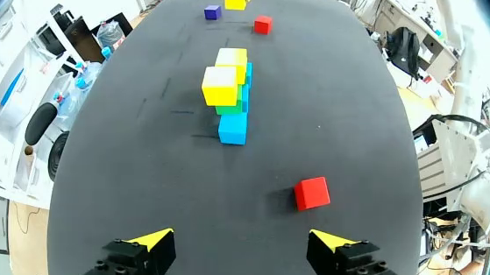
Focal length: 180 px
If this photo were rotated 180 degrees, which would then sit nearer the top edge, the purple cube at (213, 11) or the red cube at (311, 192)? -> The red cube.
If a robot cleared objects in order of distance from the camera, nearest first, would the red cube at (311, 192) be cleared before the purple cube at (213, 11)? -> Yes.
A robot ignoring depth compares the image sizes of the blue cube at (233, 126) and the purple cube at (213, 11). Would it overestimate or underestimate the true size of the purple cube at (213, 11) relative to the blue cube at (233, 126)? -> Underestimate.
Which direction, left or right from the camera's perspective, does the yellow cube at (219, 86) travel if someone pushes it directly toward the red cube at (311, 192)? -> Right.
With x increasing rightward in the image, would sorting the list [the blue cube at (233, 126), the red cube at (311, 192)] by descending x leave it unchanged? -> No.
If the gripper ignored the item closer to the image's bottom edge, which of the yellow cube at (219, 86) or the purple cube at (213, 11) would it pick? -> The purple cube.
